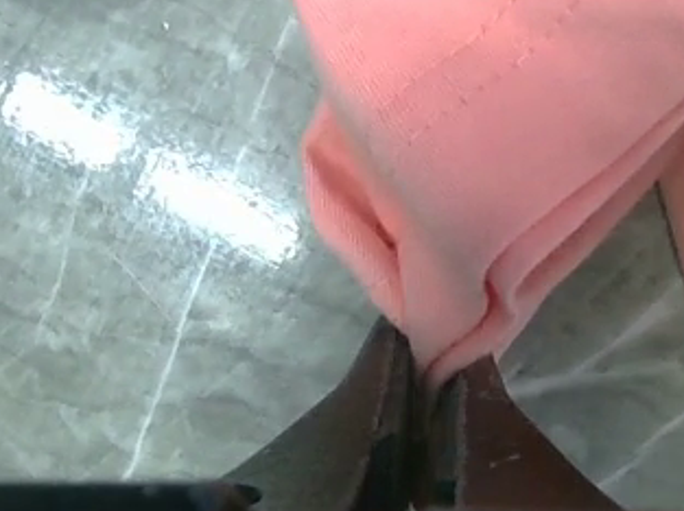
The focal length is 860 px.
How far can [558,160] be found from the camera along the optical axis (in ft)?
0.391

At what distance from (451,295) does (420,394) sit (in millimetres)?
20

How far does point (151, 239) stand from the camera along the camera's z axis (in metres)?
0.154

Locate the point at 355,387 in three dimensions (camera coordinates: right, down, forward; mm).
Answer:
(2, 17, 112)

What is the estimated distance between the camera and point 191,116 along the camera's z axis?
147mm

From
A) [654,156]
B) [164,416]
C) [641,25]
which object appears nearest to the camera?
[641,25]

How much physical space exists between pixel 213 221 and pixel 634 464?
0.090m

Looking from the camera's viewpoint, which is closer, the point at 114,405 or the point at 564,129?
the point at 564,129

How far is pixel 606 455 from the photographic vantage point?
0.157 meters

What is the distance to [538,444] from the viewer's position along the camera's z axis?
0.090 m

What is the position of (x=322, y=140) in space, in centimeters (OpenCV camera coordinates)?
(-0.3, -1.9, 14.2)

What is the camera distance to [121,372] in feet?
0.527

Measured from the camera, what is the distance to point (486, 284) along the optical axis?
127mm

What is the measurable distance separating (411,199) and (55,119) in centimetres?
6.5

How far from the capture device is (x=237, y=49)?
0.472 ft

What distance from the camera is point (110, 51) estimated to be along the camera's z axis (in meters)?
0.146

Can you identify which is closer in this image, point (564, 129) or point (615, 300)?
point (564, 129)

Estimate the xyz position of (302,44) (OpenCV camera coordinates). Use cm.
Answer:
(-0.6, -3.5, 14.3)

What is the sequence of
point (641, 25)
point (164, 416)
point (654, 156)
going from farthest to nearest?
point (164, 416) → point (654, 156) → point (641, 25)

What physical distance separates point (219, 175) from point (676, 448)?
97 millimetres

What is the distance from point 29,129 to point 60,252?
2.1cm

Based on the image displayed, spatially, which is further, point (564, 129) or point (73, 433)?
point (73, 433)

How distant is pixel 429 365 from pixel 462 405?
19mm
